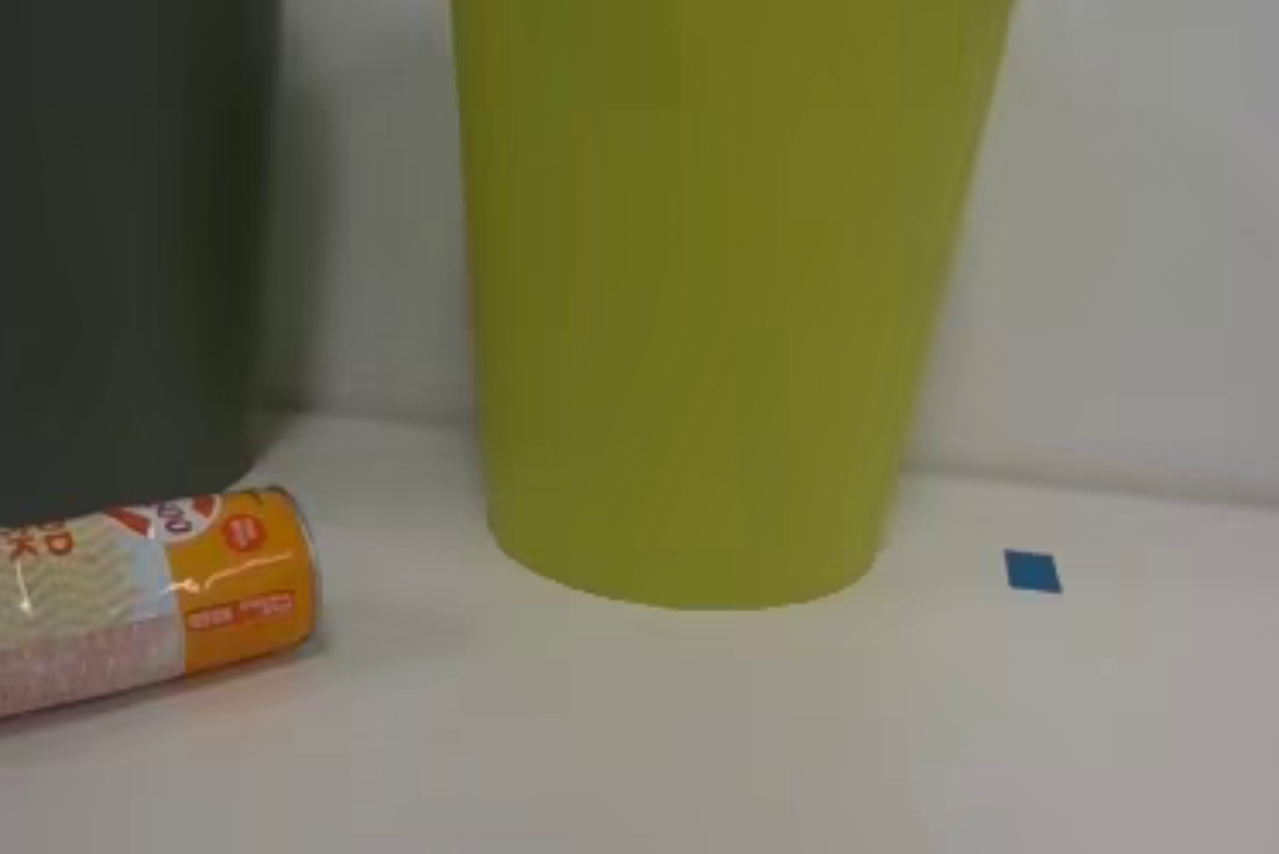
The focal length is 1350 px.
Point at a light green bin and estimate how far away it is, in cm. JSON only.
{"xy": [711, 217], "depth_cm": 41.5}
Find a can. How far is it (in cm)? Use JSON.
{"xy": [49, 612], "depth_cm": 37.7}
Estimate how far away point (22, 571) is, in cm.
37.8
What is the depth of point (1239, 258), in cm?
56.4
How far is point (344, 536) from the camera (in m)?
0.530
